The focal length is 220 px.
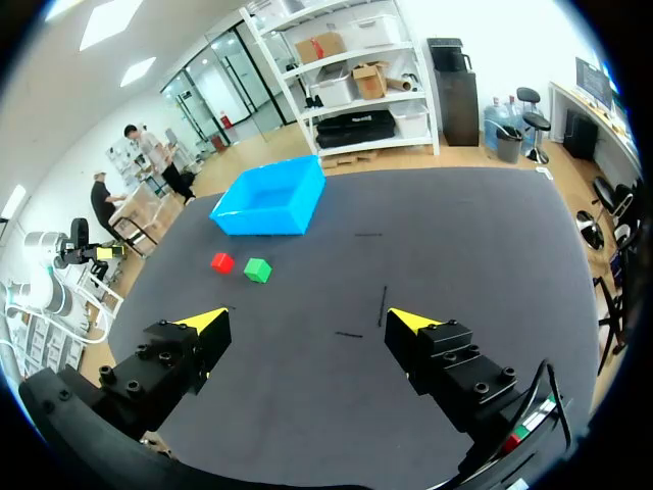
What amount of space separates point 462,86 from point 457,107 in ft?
0.676

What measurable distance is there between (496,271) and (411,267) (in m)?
0.129

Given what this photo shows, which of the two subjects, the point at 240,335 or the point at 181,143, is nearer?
the point at 240,335

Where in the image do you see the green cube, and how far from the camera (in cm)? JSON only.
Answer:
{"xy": [257, 271], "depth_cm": 34.6}

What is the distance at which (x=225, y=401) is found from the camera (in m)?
0.232

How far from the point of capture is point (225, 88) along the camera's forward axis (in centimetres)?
320.6

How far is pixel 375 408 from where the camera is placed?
0.581ft

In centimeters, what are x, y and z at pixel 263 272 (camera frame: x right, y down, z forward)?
(-8.7, 5.7, 35.6)

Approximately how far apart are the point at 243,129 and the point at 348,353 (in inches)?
171.42

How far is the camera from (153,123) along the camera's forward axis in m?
3.253

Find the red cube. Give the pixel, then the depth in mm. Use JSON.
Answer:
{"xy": [222, 262], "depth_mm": 402}

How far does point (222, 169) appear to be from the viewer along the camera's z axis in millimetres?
3072

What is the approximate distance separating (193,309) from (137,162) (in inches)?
184.54

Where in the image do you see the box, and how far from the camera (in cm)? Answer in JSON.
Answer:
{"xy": [259, 218], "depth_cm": 39.8}

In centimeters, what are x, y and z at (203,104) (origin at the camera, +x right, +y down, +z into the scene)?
(-223.8, -268.2, 329.1)

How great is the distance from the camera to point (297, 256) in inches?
14.75

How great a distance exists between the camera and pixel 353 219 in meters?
0.381

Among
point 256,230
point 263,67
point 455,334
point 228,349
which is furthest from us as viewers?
point 263,67

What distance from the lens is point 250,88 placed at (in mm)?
3095

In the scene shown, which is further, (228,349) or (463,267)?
(228,349)
